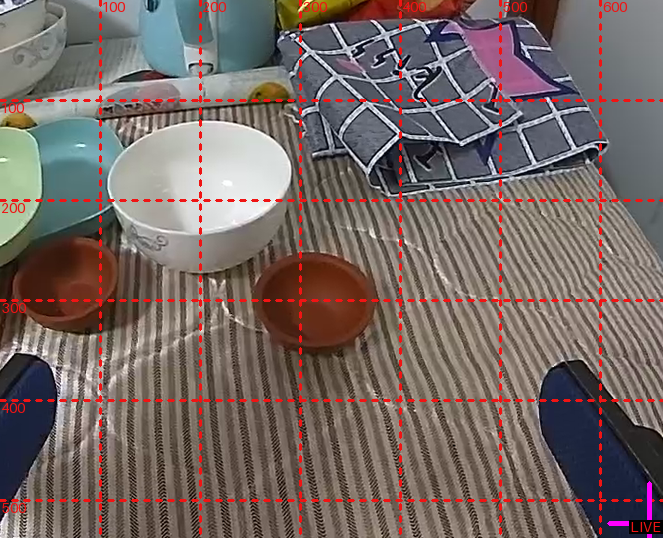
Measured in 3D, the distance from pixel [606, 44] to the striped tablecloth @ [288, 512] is 0.610 metres.
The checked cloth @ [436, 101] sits 0.480 metres from the camera.
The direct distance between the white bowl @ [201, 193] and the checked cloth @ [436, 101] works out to 0.222 metres.
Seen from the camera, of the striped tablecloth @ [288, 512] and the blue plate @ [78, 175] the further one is the blue plate.
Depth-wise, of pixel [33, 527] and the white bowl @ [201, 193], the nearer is pixel [33, 527].
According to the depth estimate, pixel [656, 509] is 0.069 metres from the camera.
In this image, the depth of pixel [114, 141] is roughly 0.429 metres.
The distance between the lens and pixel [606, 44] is 0.589 metres.
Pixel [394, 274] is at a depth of 0.392 metres.
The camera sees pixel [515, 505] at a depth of 0.284 metres.
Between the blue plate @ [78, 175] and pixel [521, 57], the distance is 0.420 metres.
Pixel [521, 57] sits 0.499 metres from the camera.
